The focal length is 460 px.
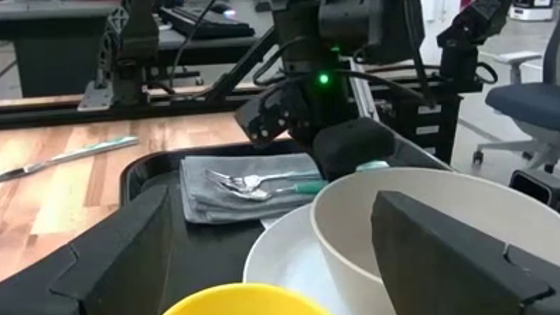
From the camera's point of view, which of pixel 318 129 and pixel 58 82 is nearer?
pixel 318 129

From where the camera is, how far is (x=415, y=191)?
0.398m

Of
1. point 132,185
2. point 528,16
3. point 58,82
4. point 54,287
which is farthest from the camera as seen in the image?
point 528,16

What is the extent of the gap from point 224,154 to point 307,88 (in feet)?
0.642

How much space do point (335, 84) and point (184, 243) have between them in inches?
8.05

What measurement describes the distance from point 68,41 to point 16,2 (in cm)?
23.6

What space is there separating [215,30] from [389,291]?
3.710ft

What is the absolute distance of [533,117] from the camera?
2.136 meters

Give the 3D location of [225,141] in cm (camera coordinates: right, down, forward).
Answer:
(-8.0, -2.3, 65.7)

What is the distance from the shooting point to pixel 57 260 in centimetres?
6.7

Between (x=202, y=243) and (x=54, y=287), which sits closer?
(x=54, y=287)

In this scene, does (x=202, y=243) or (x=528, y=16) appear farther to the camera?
(x=528, y=16)

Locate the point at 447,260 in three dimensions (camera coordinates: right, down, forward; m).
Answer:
(0.027, 0.017, 0.079)

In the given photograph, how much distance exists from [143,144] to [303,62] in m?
0.313

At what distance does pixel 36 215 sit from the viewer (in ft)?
1.511

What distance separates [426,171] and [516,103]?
206.6 cm

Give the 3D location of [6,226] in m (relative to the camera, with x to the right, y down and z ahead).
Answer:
(-0.277, 0.071, 0.440)

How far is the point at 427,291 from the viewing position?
8.6 cm

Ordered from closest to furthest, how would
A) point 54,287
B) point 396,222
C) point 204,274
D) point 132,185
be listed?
point 54,287 < point 396,222 < point 204,274 < point 132,185

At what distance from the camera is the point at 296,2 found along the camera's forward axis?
1.317 feet

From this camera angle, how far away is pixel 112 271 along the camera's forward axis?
6.6cm

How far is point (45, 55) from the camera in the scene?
2.358 m

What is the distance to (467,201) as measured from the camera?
387 millimetres
